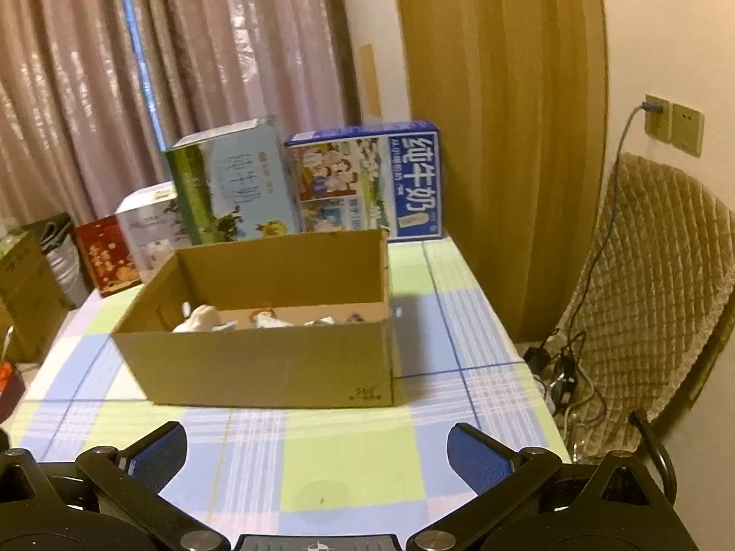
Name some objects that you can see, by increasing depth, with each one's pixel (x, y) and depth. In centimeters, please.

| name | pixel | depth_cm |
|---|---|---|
| open brown cardboard box | [311, 311] | 63.8 |
| blue milk carton box | [233, 182] | 66.7 |
| blue milk carton box | [387, 176] | 69.2 |
| white box | [149, 221] | 70.4 |
| black power adapter | [564, 382] | 72.5 |
| black power adapter | [537, 358] | 82.4 |

